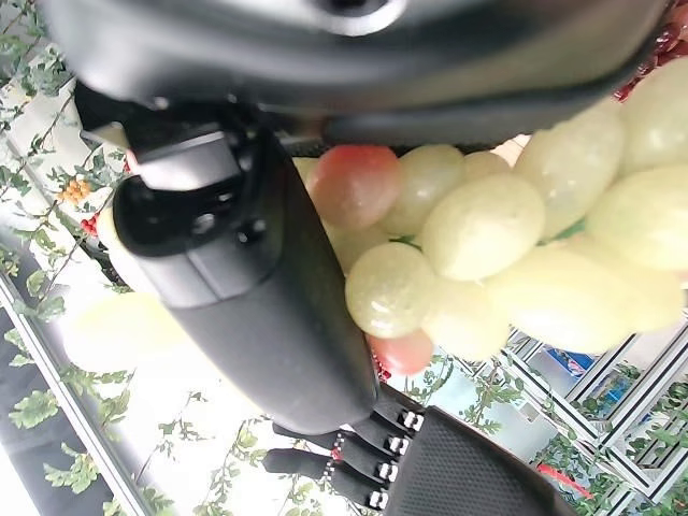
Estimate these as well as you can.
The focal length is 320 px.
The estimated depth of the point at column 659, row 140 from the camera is 7.4 cm.
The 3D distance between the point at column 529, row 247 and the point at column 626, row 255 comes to 2.4 cm.
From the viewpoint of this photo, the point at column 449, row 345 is 8.7 cm away.
